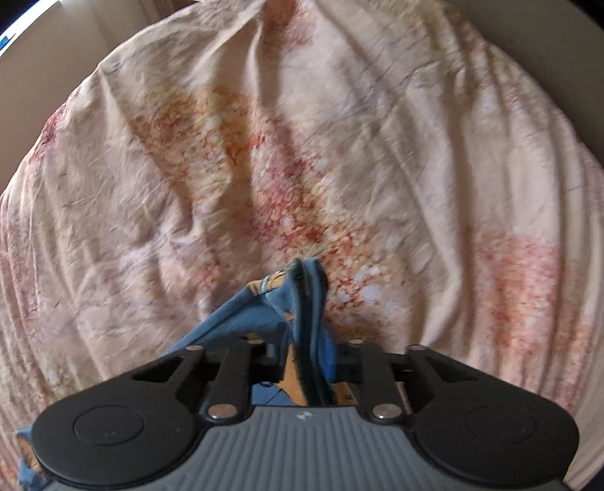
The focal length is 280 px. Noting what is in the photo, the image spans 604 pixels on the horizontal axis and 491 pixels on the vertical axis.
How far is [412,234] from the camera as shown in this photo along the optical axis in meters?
0.185

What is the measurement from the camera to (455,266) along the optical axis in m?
0.186

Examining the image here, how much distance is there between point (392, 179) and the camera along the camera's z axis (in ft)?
0.618

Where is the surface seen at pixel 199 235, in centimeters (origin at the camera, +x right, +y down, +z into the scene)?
(-7.0, -1.7, 18.1)

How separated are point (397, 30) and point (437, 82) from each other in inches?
2.66

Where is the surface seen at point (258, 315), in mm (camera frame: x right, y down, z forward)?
(-26, 31, 159)

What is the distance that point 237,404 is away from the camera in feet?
0.206

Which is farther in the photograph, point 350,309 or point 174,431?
point 350,309

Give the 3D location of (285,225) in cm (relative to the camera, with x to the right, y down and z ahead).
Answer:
(-1.2, -2.3, 18.4)

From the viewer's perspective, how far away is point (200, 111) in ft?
0.635

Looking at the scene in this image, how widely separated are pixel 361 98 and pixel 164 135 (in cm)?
15.5

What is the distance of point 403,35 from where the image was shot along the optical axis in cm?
19.3

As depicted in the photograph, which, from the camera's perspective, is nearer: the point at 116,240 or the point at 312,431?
the point at 312,431

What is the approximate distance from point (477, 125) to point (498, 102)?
1.96 inches

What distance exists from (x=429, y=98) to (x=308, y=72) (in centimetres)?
10.3

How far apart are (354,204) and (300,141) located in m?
0.058

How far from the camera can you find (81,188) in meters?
0.177

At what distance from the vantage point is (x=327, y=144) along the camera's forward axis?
18.6cm

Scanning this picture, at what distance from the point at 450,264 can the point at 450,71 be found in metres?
0.188

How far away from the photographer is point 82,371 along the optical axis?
16.3 centimetres

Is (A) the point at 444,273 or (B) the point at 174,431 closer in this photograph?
(B) the point at 174,431
